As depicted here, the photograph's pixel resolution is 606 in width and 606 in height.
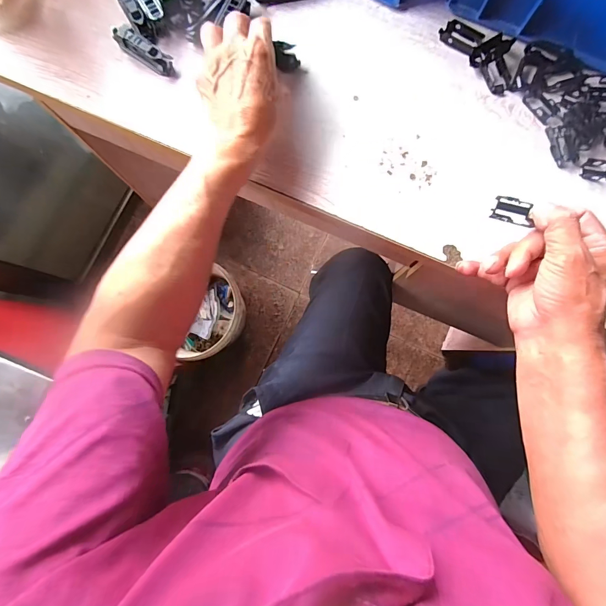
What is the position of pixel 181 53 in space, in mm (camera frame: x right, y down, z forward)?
(-141, -289, 403)

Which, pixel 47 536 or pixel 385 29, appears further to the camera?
pixel 385 29

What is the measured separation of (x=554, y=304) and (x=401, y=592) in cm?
22.8

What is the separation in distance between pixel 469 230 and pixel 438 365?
0.830 m

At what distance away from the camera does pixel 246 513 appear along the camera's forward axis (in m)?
0.234

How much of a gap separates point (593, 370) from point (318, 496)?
0.750ft

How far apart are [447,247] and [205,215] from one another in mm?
252

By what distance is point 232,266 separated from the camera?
1152mm

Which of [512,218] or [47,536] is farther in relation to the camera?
[512,218]

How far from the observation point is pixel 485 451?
504 mm

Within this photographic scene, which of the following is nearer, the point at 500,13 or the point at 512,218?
the point at 512,218

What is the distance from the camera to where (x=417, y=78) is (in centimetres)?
40.1

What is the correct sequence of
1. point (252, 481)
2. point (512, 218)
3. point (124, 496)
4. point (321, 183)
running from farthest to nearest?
point (321, 183) > point (512, 218) > point (252, 481) > point (124, 496)

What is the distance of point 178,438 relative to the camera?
1.016m

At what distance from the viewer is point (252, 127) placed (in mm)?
327

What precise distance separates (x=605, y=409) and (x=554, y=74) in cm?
37.7

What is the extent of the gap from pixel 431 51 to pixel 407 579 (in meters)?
0.498

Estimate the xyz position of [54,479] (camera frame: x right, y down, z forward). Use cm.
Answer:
(-14.0, 9.9, 19.6)

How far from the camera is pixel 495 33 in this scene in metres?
0.395

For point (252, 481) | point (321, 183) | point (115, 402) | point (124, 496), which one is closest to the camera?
point (124, 496)

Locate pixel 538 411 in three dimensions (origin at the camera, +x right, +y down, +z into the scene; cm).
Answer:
(19.6, 9.0, 29.1)

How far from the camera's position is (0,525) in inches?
7.01

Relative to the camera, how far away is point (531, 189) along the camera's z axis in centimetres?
38.3
